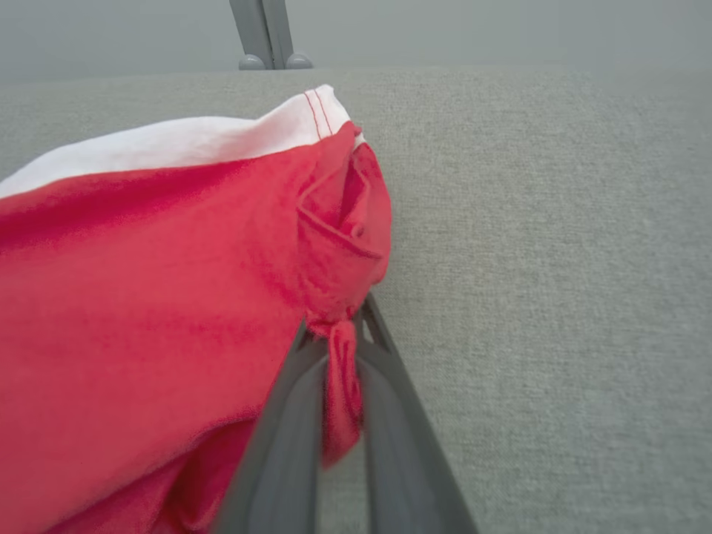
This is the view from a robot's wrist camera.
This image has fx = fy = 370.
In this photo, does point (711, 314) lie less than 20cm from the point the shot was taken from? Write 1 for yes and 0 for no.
1
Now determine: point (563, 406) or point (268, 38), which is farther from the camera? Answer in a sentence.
Of point (563, 406) and point (268, 38), the one sitting further away is point (268, 38).
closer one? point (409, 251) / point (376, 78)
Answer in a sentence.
Comparing point (409, 251) with point (376, 78), the nearer to the camera is point (409, 251).
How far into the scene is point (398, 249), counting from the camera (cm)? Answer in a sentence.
The depth of point (398, 249) is 15.9cm.
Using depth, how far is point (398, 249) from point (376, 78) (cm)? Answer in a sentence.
The Euclidean distance from point (398, 249) to point (376, 78) measures 14.8cm.
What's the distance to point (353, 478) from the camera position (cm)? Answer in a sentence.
The distance between the lens and point (353, 478) is 11.3cm.
